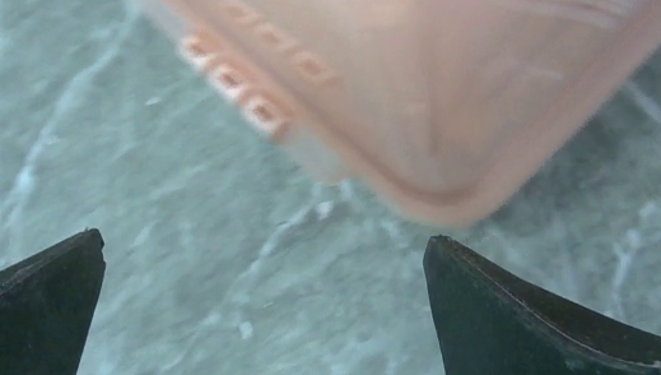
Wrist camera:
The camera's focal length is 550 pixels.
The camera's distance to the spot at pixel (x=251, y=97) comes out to 0.190 metres.
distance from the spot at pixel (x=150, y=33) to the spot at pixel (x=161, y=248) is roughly 0.144 metres
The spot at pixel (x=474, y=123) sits 0.137 metres from the camera.
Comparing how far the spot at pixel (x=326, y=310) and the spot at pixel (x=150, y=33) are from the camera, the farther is the spot at pixel (x=150, y=33).
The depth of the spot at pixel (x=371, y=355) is 0.269 metres.
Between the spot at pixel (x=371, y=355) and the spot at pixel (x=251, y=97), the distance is 0.144 metres.
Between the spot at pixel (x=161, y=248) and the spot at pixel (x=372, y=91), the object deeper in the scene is the spot at pixel (x=161, y=248).
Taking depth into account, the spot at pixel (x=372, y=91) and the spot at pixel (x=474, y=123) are 0.026 metres apart.
